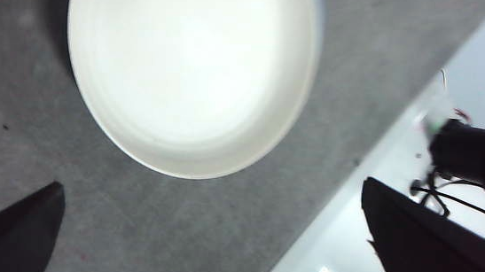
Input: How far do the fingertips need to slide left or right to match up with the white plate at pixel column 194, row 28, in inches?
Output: Left: 0.7 in.
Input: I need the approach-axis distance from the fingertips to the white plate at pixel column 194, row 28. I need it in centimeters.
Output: About 20.4 cm.
